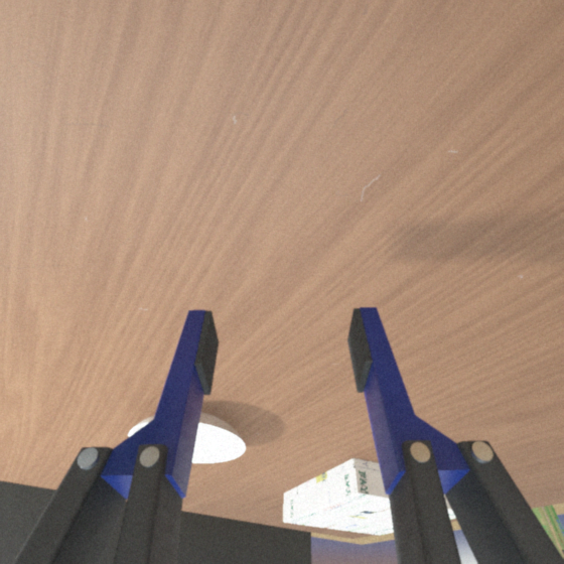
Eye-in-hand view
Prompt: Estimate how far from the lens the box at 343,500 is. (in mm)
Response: 345 mm

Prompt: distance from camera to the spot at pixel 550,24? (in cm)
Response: 9.4 cm

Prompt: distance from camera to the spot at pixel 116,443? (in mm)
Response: 344 mm

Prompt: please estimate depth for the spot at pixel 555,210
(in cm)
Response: 13.6 cm

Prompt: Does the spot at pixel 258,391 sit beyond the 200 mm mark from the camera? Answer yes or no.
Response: Yes

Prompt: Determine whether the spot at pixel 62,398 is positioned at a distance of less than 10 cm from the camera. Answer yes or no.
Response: No

